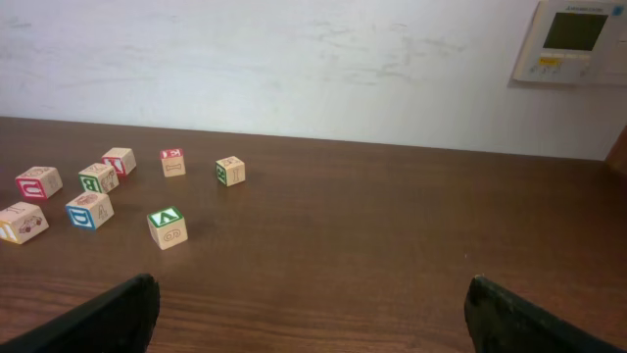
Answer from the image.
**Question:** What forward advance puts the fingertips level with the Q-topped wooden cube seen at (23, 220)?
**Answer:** ~21cm.

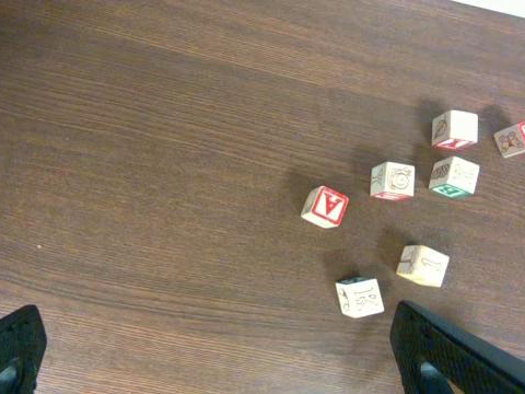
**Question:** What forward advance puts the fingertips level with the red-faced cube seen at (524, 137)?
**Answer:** ~29cm.

